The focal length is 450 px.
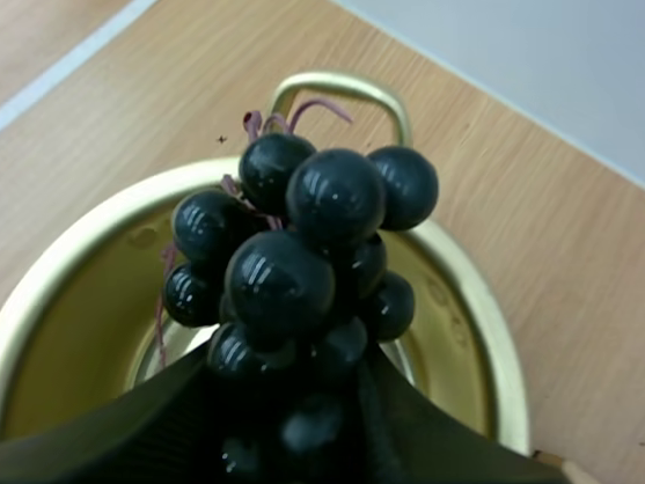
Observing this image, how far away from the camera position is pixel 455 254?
0.143m

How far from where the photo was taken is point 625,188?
0.232 meters

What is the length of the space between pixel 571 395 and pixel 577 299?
46mm

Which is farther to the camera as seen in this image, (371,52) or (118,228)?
(371,52)

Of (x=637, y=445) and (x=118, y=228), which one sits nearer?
(x=118, y=228)

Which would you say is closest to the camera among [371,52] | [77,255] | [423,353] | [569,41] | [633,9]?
[77,255]

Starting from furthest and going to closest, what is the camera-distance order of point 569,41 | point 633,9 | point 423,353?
point 569,41 → point 633,9 → point 423,353

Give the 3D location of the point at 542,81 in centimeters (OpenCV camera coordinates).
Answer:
(11.7, -8.5, 23.2)

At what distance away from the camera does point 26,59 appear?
26.7 cm

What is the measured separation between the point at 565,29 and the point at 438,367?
180 mm

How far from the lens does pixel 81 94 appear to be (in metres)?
0.258

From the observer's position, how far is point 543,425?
0.639 ft

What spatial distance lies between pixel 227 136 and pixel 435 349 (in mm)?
158

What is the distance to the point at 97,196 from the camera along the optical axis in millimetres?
237

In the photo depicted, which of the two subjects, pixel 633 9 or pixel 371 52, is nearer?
pixel 633 9

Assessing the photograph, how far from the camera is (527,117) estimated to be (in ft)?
0.811

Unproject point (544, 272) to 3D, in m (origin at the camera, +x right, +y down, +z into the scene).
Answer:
(0.110, 0.015, 0.218)

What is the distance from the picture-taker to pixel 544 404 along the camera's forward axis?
0.198 m

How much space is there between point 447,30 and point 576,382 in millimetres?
196

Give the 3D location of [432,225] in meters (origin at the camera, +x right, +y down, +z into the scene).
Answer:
(0.037, -0.006, 0.148)

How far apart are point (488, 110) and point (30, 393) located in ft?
0.805

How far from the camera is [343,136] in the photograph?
0.246 m

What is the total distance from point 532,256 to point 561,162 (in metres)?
0.059
